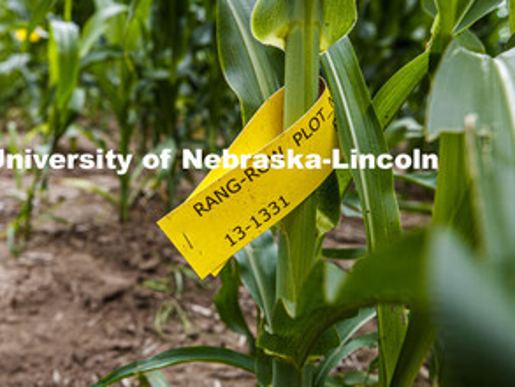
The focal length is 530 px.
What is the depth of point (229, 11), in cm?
30.5
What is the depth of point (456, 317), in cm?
11.1
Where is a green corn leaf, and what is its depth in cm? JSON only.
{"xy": [368, 189], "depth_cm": 23.9}
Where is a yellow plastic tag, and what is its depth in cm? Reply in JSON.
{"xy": [253, 185], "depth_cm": 23.5}
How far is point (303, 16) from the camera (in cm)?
24.6
